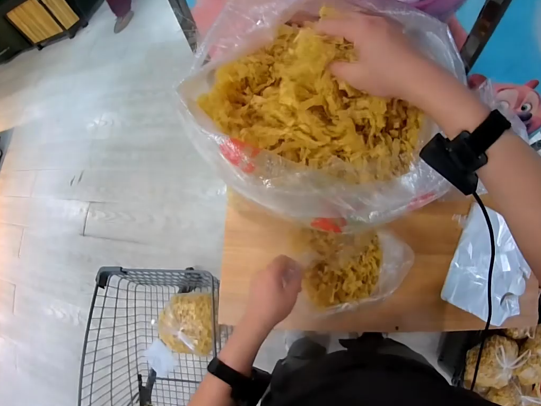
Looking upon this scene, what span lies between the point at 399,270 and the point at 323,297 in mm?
165

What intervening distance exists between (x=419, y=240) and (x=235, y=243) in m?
0.42

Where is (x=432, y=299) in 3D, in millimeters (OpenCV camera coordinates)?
(373, 215, 660)

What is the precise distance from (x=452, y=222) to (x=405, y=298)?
21.5cm

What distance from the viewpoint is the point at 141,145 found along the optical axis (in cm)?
173.5

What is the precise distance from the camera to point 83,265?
1596 mm

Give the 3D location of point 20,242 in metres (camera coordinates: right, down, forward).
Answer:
(-1.780, 0.202, 1.797)

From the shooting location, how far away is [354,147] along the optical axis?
1.301 feet

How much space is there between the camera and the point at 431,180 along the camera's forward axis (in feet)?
1.16

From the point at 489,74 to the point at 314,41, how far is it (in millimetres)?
458

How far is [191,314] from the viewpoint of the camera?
0.87 meters

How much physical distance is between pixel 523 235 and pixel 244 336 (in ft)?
1.19

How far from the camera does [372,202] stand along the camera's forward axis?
0.36 meters

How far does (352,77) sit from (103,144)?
1.92 m

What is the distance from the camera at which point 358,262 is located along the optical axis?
0.64 meters

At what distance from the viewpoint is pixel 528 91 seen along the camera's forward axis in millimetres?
528

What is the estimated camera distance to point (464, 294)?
2.075 ft

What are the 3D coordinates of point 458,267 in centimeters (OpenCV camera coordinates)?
(43.3, 13.9, 65.1)
